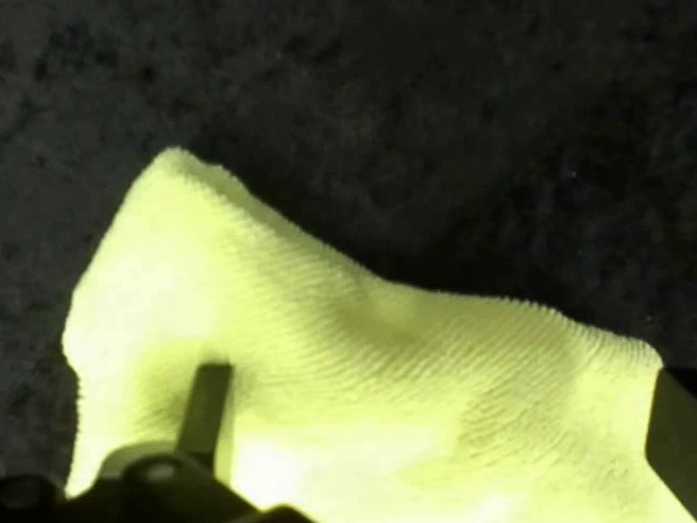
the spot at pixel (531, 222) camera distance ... 20.0 centimetres
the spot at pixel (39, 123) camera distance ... 17.9 centimetres
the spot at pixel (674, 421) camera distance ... 15.5 centimetres
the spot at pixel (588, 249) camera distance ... 20.5 centimetres
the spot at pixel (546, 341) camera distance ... 18.1 centimetres
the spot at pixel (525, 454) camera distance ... 17.6 centimetres
